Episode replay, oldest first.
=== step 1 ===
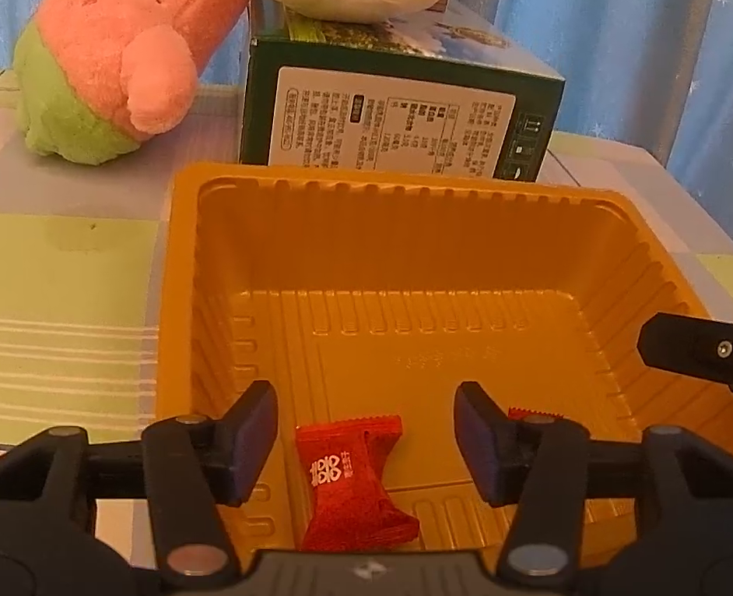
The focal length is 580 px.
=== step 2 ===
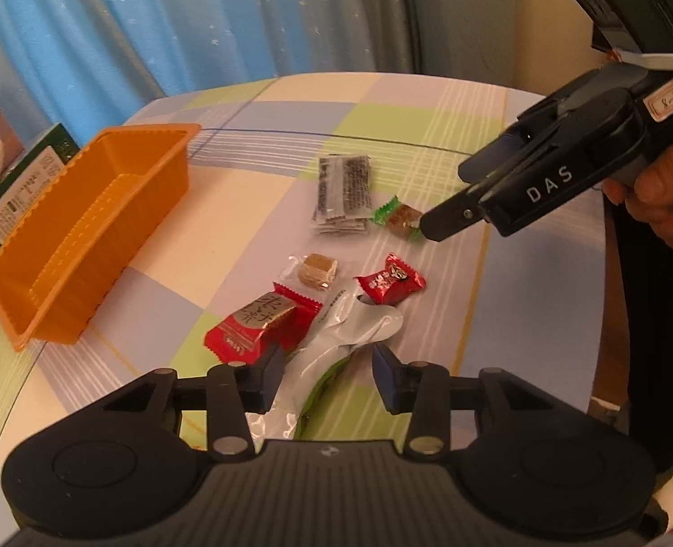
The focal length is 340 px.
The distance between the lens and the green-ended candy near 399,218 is 22.3 centimetres.
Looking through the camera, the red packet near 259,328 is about 16.9 centimetres away.
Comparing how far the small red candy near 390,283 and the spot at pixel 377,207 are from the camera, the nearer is the small red candy near 390,283.
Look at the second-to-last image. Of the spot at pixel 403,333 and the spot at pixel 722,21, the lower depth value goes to the spot at pixel 403,333.
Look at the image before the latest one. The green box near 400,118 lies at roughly 34.3 centimetres from the camera.
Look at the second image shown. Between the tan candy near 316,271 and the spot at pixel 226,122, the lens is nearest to the tan candy near 316,271.
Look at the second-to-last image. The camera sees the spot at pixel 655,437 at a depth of 8.9 centimetres.
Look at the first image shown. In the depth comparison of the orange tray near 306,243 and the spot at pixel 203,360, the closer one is the spot at pixel 203,360.
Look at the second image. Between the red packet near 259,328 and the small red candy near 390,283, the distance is 7.7 centimetres.
